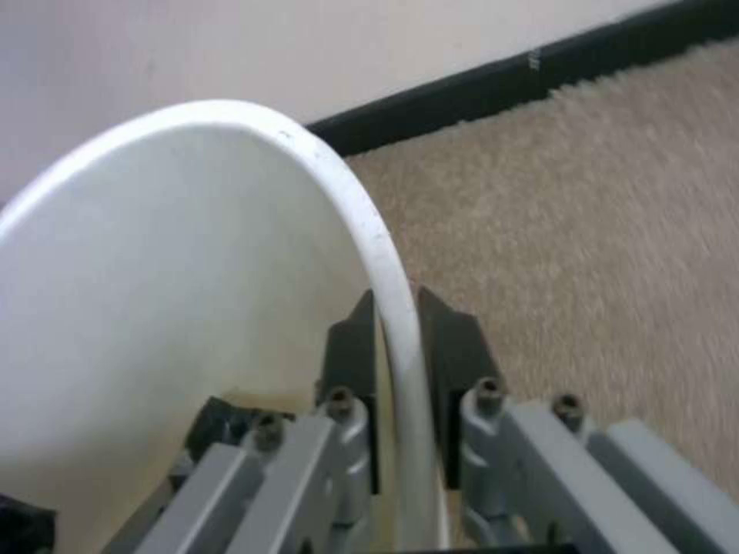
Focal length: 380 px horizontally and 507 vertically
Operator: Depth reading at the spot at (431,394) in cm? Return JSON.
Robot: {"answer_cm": 11.0}
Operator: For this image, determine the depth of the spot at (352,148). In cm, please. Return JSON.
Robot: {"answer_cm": 48.4}
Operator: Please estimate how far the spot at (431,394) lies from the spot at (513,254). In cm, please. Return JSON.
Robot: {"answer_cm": 29.6}
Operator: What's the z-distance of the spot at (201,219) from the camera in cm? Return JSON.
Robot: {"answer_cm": 19.2}
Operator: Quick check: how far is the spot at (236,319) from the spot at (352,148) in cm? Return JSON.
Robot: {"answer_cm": 30.6}
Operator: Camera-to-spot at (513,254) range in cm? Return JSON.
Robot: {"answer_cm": 37.4}
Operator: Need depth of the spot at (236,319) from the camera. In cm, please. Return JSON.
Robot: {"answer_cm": 22.1}
